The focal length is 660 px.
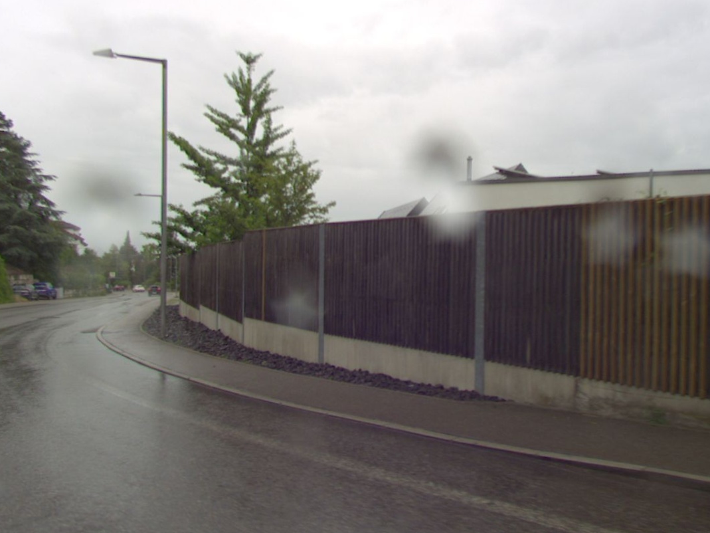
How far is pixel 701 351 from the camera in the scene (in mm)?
6580

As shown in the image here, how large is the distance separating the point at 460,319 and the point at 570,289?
1864 millimetres

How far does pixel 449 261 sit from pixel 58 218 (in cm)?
6825

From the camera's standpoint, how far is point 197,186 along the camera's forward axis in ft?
82.5

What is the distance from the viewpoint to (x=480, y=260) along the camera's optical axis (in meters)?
8.97

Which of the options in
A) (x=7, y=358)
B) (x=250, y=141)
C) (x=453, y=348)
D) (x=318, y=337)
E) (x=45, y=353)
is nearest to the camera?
(x=453, y=348)

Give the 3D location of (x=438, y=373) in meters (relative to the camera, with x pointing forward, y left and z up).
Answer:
(9.60, -1.21, -1.51)

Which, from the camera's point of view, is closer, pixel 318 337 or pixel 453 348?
pixel 453 348

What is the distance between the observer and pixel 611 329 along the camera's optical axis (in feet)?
24.1

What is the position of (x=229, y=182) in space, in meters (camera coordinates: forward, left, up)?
(23.19, 4.36, 2.86)

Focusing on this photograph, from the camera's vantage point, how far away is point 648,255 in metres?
6.98

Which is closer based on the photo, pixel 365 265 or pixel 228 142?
pixel 365 265

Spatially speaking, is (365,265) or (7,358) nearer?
(365,265)

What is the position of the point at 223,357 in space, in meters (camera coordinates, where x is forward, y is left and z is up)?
(14.79, 2.92, -1.96)

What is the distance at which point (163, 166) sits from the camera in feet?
64.8

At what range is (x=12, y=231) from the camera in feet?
217

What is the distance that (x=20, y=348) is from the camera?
1953cm

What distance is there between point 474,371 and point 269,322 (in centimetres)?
619

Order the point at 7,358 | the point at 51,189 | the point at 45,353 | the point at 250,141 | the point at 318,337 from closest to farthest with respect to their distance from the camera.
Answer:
the point at 318,337
the point at 7,358
the point at 45,353
the point at 250,141
the point at 51,189

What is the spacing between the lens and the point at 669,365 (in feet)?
22.4

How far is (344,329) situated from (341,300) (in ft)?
1.60

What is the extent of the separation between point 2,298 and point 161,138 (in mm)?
35078

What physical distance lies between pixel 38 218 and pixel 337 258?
208 ft
